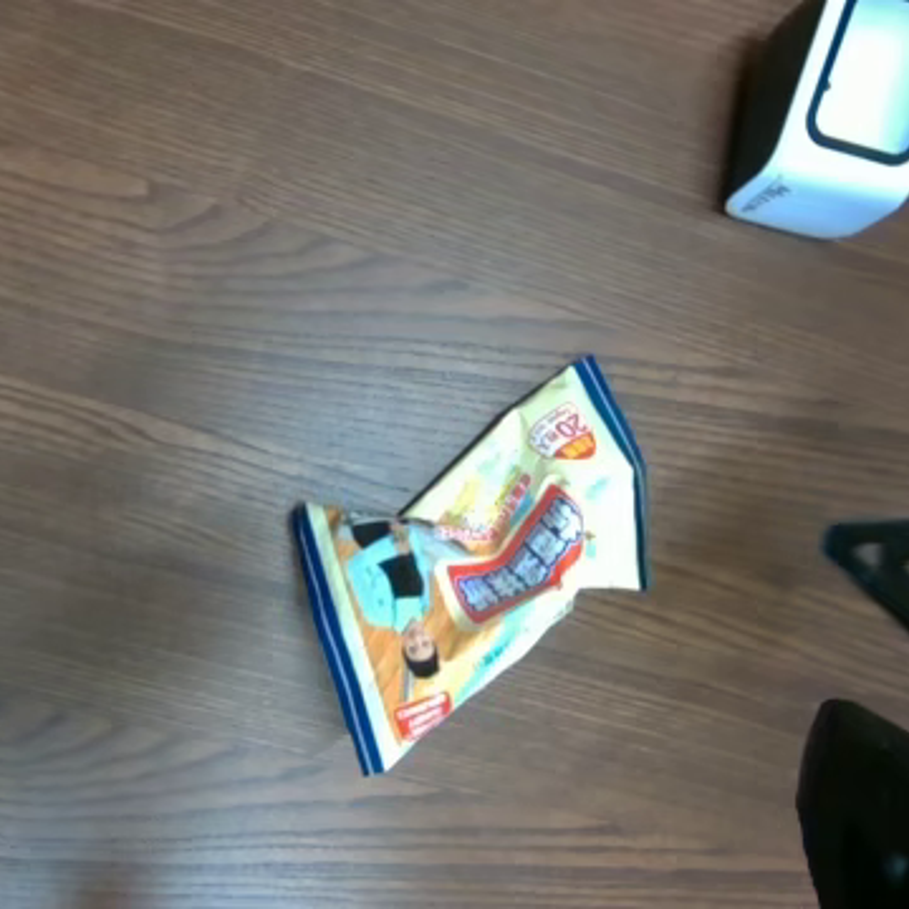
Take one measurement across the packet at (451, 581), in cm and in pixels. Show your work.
True size: about 19.7 cm
Endpoints: (324, 648), (646, 479)
Apparent size = sqrt((646 - 324)^2 + (648 - 479)^2) = 364 px
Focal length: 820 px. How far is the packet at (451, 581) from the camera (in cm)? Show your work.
Depth = focal length * true size / apparent size = 820 * 19.7 / 364 = 44.4 cm
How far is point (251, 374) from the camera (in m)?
0.45
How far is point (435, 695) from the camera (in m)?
0.39
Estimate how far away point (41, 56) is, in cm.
43.7
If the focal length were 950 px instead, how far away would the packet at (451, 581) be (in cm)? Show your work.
Depth = focal length * true size / apparent size = 950 * 19.7 / 364 = 51.4 cm
